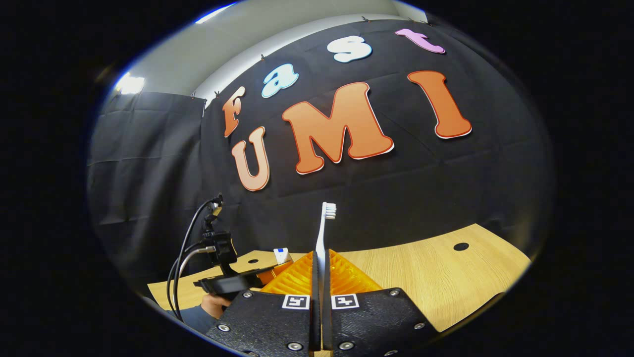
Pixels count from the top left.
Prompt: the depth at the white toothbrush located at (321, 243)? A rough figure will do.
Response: Close to 15 centimeters.

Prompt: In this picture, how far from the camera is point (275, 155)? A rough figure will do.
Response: Close to 64 centimeters.

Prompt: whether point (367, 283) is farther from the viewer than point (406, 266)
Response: no

